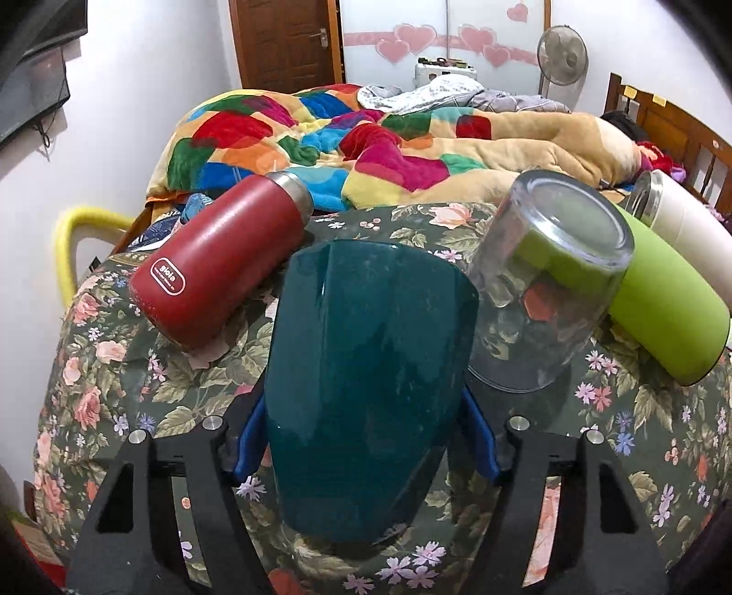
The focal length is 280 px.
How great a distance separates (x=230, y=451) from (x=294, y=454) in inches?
0.72

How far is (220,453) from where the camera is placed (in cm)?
6.1

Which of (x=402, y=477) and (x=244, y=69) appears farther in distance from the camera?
(x=244, y=69)

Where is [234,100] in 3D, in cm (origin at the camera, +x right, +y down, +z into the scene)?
(-32.9, -48.1, 51.5)

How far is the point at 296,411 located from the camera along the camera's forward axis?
69mm

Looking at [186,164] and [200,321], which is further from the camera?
[186,164]

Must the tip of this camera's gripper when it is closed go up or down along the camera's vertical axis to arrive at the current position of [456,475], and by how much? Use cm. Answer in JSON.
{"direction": "down", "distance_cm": 4.1}

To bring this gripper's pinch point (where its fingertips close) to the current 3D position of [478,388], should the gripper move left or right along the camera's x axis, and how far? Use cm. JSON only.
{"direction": "right", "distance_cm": 4.0}

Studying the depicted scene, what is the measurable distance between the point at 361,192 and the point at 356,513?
14.66 inches

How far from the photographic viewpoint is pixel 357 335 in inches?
2.67

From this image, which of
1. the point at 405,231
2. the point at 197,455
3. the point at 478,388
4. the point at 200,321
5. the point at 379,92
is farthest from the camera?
the point at 379,92

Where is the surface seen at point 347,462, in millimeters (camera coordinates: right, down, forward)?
(-5, 44, 64)

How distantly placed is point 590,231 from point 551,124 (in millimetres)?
599

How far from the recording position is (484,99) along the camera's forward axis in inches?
20.94

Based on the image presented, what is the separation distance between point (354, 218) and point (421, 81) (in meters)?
1.593

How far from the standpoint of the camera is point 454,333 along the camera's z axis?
0.075 meters

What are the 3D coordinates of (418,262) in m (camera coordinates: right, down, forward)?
(0.013, -0.008, 0.071)

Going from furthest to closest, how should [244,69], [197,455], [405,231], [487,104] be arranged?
[244,69] → [487,104] → [405,231] → [197,455]

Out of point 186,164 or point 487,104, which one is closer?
point 186,164

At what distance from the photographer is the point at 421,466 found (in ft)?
0.228

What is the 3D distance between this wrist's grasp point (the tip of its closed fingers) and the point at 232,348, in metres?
0.078

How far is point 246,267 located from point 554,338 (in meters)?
0.149

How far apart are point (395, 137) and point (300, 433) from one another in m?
0.532

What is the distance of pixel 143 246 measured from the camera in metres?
0.412

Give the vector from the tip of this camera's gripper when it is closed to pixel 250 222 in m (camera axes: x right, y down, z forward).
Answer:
(-0.064, -0.074, 0.011)

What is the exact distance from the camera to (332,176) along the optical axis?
412mm

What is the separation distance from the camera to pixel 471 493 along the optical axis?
0.090 meters
